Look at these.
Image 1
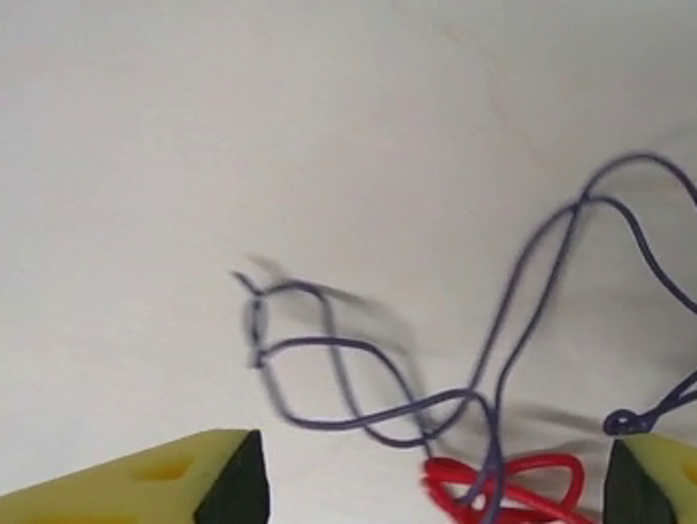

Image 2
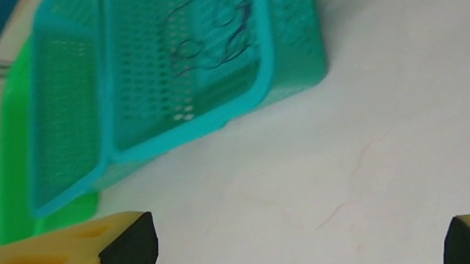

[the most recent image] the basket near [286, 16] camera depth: 31.3 centimeters.
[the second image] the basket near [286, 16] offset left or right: Left 1.0 centimeters.
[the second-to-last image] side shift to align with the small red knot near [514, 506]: Right 1.8 centimeters.
